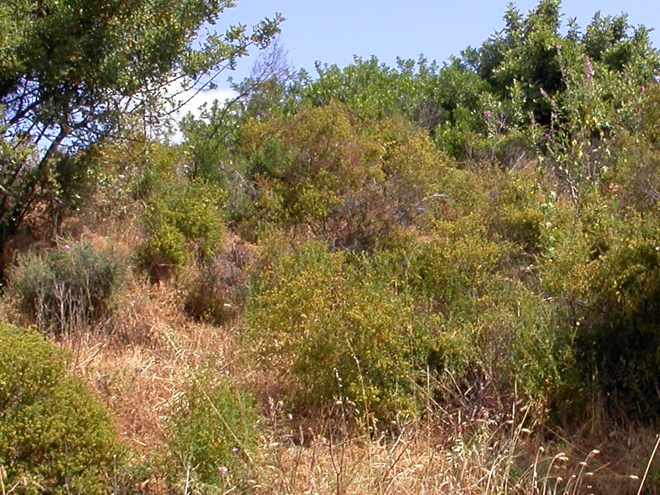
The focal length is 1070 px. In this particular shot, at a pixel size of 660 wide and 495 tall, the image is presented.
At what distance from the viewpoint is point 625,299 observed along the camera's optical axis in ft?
27.1

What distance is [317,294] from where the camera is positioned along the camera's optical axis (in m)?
8.63

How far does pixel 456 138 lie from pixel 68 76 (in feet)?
24.0

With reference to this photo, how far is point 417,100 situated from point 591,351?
35.5 ft

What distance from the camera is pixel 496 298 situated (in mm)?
9383

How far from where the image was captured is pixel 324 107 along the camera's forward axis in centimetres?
1385

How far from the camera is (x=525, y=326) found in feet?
28.0

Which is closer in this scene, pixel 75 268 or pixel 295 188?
pixel 75 268

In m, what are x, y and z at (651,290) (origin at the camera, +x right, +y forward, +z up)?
(2.51, 8.13, -0.33)

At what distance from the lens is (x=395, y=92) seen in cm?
1873

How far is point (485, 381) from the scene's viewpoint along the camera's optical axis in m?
8.25

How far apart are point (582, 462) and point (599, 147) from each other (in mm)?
7855

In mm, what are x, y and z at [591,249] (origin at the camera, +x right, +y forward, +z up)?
(2455, 9863, -10)

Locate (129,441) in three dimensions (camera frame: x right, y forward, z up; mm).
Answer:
(-1352, 7392, -1326)

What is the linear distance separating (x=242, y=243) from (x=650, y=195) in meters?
4.62

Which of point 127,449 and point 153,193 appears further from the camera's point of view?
point 153,193

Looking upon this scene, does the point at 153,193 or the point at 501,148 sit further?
the point at 501,148

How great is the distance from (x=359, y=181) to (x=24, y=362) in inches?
271

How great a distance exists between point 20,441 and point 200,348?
3955 mm

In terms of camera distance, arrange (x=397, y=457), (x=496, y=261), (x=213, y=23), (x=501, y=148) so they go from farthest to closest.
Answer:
(x=501, y=148)
(x=213, y=23)
(x=496, y=261)
(x=397, y=457)

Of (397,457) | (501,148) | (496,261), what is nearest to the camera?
(397,457)

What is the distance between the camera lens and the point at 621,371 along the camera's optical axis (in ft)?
26.4

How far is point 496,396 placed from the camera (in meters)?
8.14
